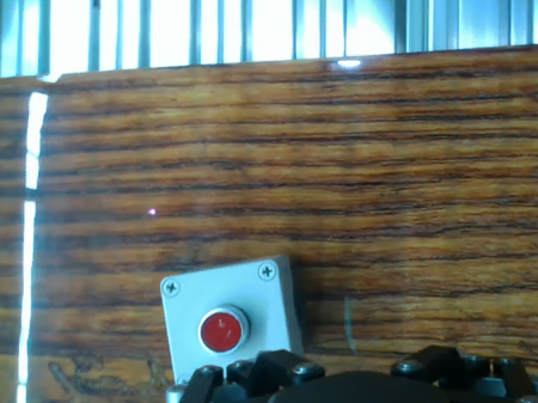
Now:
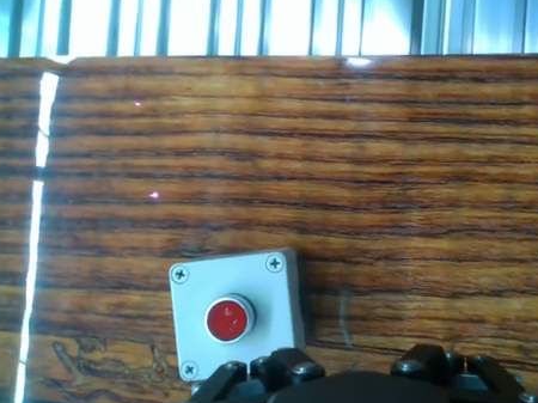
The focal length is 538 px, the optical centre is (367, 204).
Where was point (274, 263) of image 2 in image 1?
[266, 271]
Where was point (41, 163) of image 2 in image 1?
[31, 183]
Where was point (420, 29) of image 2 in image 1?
[404, 28]
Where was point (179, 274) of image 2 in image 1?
[171, 287]
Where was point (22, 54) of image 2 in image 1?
[2, 74]
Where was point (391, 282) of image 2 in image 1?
[388, 285]
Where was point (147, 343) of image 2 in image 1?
[144, 359]
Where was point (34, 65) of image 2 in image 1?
[16, 84]
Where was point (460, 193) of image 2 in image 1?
[453, 190]
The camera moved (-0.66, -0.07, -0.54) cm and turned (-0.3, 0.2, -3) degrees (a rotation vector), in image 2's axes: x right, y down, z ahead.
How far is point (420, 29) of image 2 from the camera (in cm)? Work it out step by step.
Same point in image 1: (404, 28)
Lens distortion: small
With the camera's turn undone = (404, 28) rotated by (0.3, -0.2, 3) degrees = (411, 27)
Shift in x = 411 - 420 = -9 px, too small to triangulate
Estimated depth ≈ 40.9 cm
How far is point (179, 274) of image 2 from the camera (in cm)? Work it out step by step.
Same point in image 1: (171, 287)
Lens distortion: small
With the camera's turn undone = (171, 287) rotated by (0.3, -0.2, 3) degrees = (165, 274)
Shift in x = 165 - 179 = -14 px
Pixels from centre = 165 - 367 = -202 px
Depth = (focal length · move right - pixels from centre · move ahead) / shift = (538 · (-0.66) - (-202) · (-0.54)) / (-14) = (-355.08 - 109.08) / (-14) = -464.16 / (-14) = 33.2 cm
